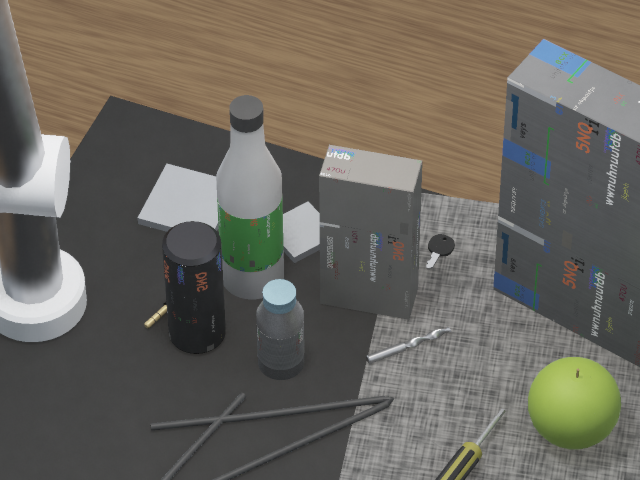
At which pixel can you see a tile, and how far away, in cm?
[301, 232], 259.4 cm

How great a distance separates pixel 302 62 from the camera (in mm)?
3925

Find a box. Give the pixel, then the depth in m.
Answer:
(369, 231), 2.451 m

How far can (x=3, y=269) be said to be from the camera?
248.4 centimetres

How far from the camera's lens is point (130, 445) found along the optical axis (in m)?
2.441

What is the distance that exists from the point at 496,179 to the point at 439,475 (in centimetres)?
141.9

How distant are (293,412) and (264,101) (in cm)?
146.2

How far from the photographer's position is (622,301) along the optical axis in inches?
96.29

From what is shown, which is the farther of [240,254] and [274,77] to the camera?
[274,77]

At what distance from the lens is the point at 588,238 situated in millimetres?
2416

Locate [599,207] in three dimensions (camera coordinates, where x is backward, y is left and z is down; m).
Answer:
(-2.378, -0.246, -0.029)

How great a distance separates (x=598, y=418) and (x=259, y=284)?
35.7cm

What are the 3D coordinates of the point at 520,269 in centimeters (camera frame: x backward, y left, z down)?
(-250.9, -18.6, 2.7)

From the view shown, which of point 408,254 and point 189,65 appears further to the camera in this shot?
point 189,65

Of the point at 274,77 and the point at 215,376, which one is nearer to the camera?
the point at 215,376

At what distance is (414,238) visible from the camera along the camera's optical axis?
2463 mm

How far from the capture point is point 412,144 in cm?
381.8

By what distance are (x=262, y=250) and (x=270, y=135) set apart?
1.340 meters

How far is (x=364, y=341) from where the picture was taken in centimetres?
251.8
